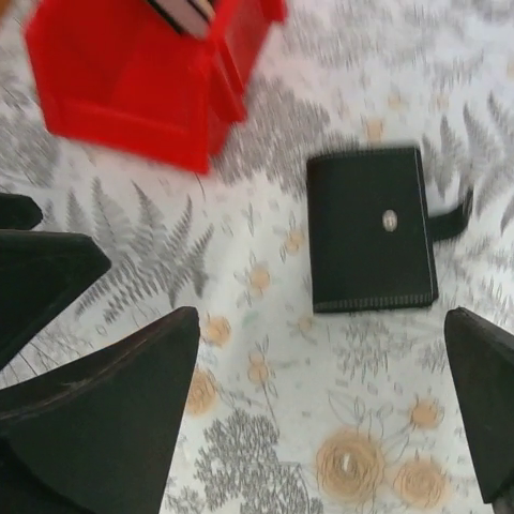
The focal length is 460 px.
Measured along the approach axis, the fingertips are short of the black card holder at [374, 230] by 11.7 centimeters.
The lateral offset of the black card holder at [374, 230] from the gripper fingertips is 3.2 centimeters right.
